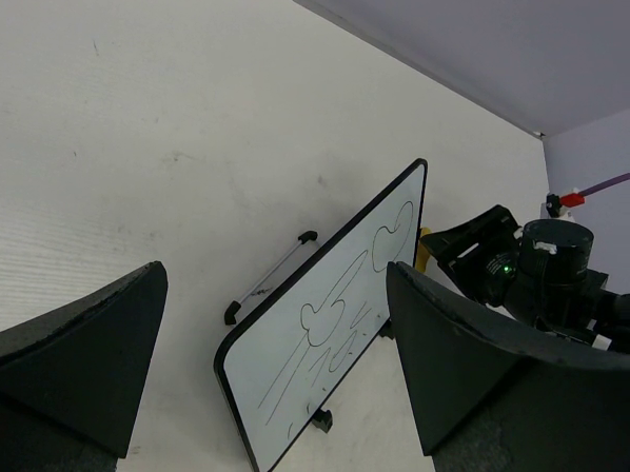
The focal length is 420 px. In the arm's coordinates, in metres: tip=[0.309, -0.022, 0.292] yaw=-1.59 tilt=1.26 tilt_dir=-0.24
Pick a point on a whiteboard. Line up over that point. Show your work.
Whiteboard: pixel (284, 358)
Going straight down, the gripper lands at: (116, 317)
Error right in the picture ≈ 0.113 m
Error up in the picture ≈ -0.032 m
Picture right, in the arm's axes = (cos(yaw), sin(yaw)) = (cos(-1.59), sin(-1.59)) = (-0.019, -1.000)
Picture up, in the arm's axes = (-sin(yaw), cos(yaw)) = (1.000, -0.019)
Move = error right × picture right + error up × picture up = 0.113 × (-0.019, -1.000) + (-0.032) × (1.000, -0.019) = (-0.034, -0.112) m
Goal = tip + move = (0.309, -0.022) + (-0.034, -0.112) = (0.275, -0.134) m
Distance to move = √((-0.034)² + (-0.112)²) = 0.117 m
Already lined up (within 0.02 m)? 0.117 ≥ 0.02, so no
